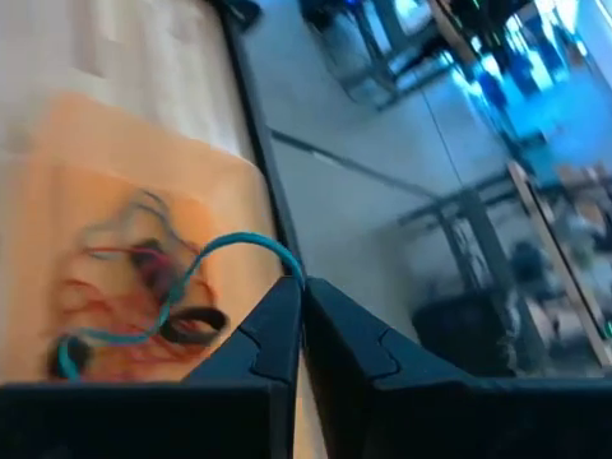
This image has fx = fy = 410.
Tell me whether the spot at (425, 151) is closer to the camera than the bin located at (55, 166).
No.
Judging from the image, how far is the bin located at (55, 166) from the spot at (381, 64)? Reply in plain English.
The spot at (381, 64) lies at a distance from the bin located at (55, 166) of about 3601mm.
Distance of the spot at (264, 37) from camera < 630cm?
Yes.
